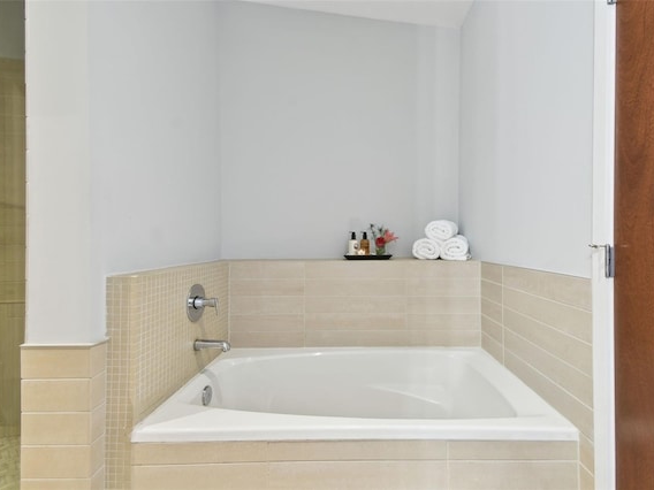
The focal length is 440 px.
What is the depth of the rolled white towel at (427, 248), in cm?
236.5
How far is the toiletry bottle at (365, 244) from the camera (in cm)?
242.8
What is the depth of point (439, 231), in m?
2.381
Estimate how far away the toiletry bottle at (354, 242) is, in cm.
245.3
